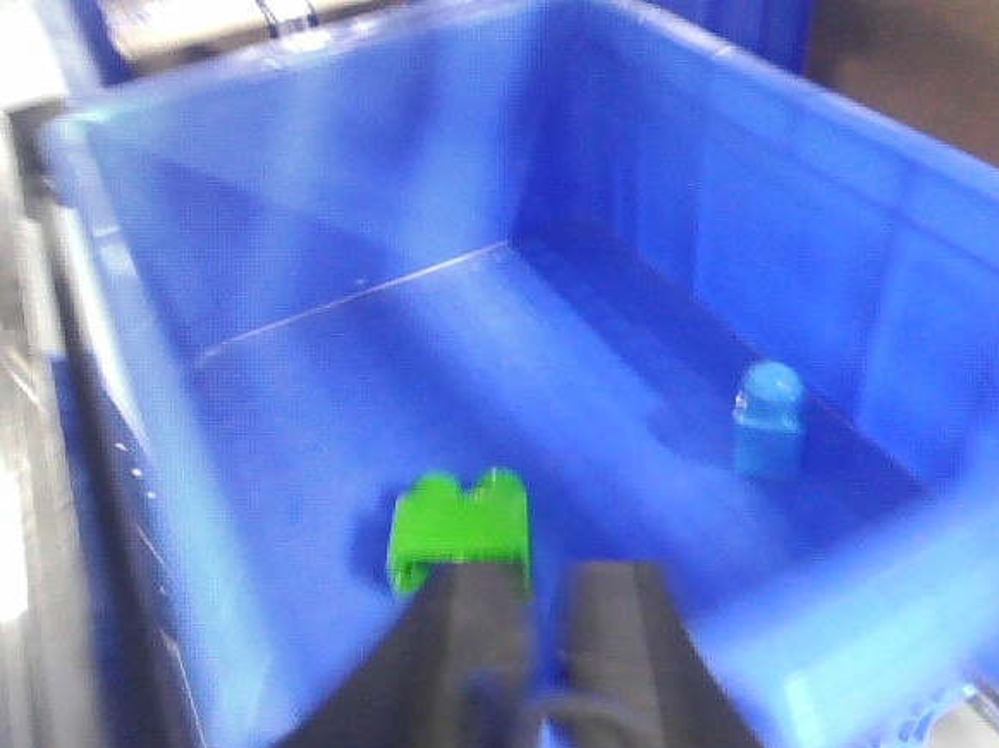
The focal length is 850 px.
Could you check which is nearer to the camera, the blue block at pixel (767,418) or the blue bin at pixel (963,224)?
blue bin
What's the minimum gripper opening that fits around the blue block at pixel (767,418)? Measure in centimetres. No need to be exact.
3
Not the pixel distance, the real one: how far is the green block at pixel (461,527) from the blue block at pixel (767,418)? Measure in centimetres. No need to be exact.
16
